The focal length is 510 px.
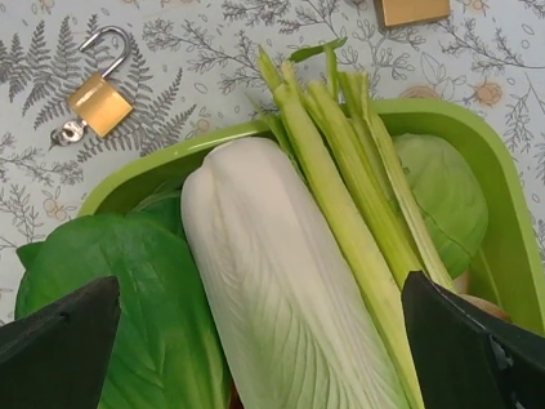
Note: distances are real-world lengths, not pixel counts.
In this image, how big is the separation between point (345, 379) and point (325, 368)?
1.1 cm

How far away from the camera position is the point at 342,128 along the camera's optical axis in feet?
0.883

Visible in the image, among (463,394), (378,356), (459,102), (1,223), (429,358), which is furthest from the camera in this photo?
(459,102)

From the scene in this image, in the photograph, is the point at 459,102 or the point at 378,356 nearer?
the point at 378,356

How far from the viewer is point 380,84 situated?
38.2cm

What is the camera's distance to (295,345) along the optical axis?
0.747 feet

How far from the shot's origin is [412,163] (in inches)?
11.60

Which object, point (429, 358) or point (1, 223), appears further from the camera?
point (1, 223)

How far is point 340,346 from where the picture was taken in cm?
22.8

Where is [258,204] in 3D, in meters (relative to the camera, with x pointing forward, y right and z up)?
(0.243, -0.007, 0.000)

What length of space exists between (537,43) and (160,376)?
14.30 inches

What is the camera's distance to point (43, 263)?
22.6 cm

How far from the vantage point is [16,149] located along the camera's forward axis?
14.19 inches

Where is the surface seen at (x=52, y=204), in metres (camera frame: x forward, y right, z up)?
(0.363, -0.159, 0.000)

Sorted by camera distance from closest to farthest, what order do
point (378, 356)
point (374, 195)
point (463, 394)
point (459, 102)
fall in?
point (463, 394) < point (378, 356) < point (374, 195) < point (459, 102)

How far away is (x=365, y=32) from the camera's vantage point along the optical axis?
38.0 cm

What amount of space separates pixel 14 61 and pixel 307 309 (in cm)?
28.1

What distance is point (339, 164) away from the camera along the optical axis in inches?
10.63

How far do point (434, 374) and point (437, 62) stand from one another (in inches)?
12.36

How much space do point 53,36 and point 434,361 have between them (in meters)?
0.348

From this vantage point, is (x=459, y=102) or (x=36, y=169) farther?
(x=459, y=102)

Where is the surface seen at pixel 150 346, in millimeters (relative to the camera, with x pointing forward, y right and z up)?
(234, -57, -66)

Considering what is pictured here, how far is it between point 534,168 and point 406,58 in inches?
5.14
